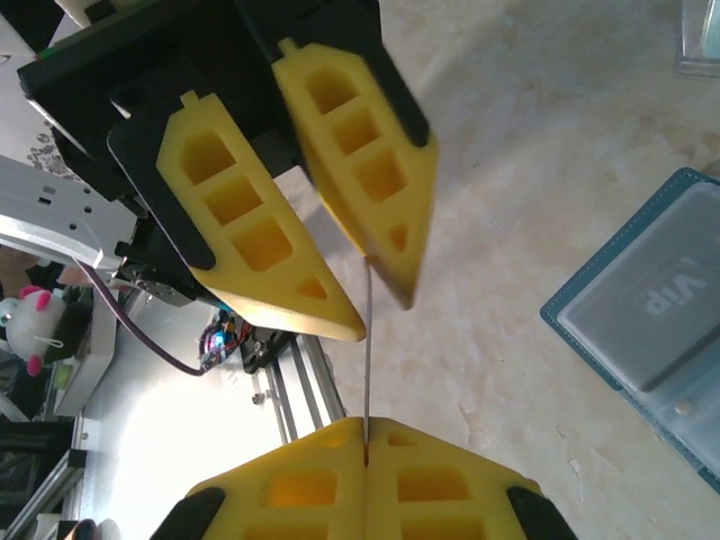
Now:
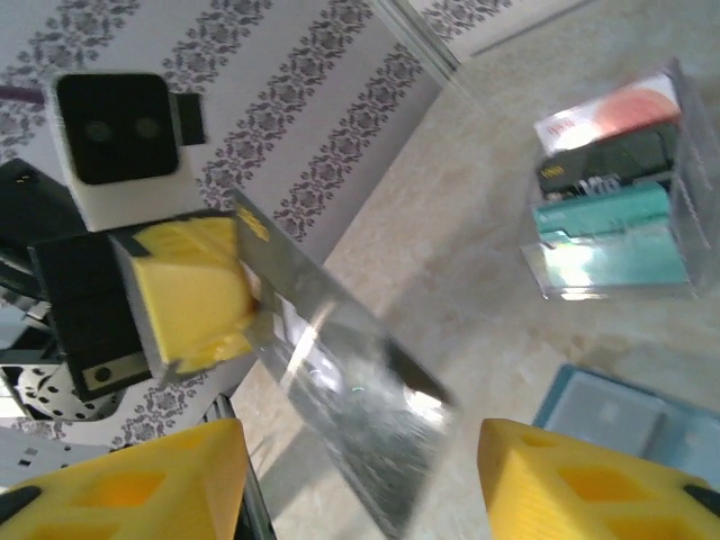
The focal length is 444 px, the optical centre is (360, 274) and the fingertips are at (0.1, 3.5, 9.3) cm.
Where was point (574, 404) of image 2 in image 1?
[684, 220]
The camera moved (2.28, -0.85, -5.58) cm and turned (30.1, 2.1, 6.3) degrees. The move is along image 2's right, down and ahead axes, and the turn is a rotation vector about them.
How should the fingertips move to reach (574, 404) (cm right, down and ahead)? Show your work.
In image 1: (684, 220)
Lens distortion: small
Corrected for the turn = (684, 220) rotated by (-30.1, -2.1, -6.3) degrees = (682, 424)
Disparity in x = 682 - 574 = 108 px
Pixels from centre = 682 - 360 = 322 px
Depth = (focal length * move right - pixels from centre * move ahead) / disparity = (444 * 2.28 - 322 * (-5.58)) / 108 = (1012.32 - (-1796.76)) / 108 = 2809.08 / 108 = 26.0 cm
Right of the camera ≈ 12.7 cm
Down from the camera ≈ 7.7 cm
Offset = (right, down, depth) - fingertips = (12.7, 7.7, 26.0) - (0.1, 3.5, 9.3) = (12.6, 4.2, 16.7) cm
Between the fingers? no
